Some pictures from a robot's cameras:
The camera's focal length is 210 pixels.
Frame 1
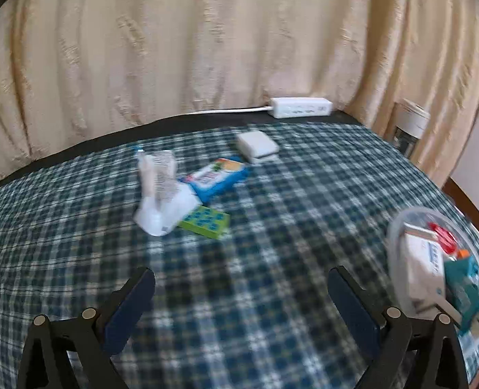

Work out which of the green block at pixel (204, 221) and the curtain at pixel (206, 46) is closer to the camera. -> green block
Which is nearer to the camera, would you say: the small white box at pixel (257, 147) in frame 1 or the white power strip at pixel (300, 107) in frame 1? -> small white box
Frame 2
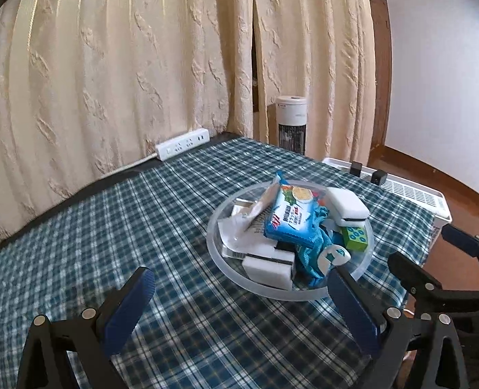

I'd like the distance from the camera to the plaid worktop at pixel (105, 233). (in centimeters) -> 34.2
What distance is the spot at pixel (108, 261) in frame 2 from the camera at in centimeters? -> 28.1
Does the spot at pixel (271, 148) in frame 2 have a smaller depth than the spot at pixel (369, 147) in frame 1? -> no
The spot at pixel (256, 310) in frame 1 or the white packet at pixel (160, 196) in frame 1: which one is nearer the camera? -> spot at pixel (256, 310) in frame 1
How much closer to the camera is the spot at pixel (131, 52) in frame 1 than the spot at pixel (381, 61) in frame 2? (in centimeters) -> 120.9
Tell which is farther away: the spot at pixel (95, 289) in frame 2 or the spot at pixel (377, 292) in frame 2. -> spot at pixel (95, 289) in frame 2
